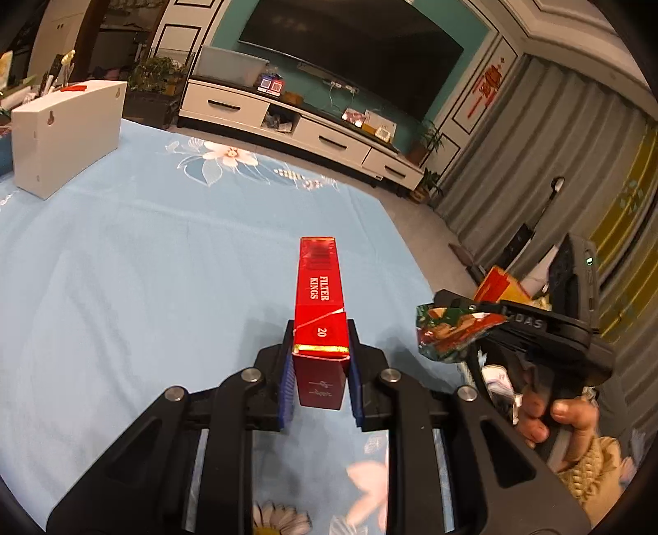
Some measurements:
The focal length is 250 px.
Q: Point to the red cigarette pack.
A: (319,305)
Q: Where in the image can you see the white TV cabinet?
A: (309,124)
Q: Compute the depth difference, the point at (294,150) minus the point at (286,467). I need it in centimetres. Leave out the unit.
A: 160.4
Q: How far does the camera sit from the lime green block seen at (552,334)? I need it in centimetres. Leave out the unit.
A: No lime green block in this image.
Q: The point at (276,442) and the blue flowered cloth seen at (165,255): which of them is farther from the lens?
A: blue flowered cloth seen at (165,255)
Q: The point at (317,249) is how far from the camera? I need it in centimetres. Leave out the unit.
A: 15.1
